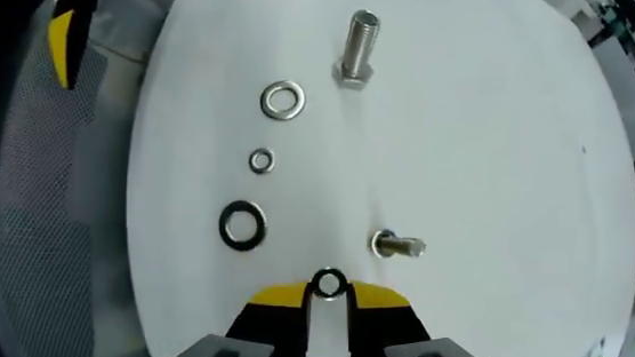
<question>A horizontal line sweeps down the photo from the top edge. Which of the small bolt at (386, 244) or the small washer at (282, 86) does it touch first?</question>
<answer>the small washer</answer>
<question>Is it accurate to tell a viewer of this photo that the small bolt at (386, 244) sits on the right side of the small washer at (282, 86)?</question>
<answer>yes</answer>
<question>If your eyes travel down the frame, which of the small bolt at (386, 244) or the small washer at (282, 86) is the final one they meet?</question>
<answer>the small bolt</answer>
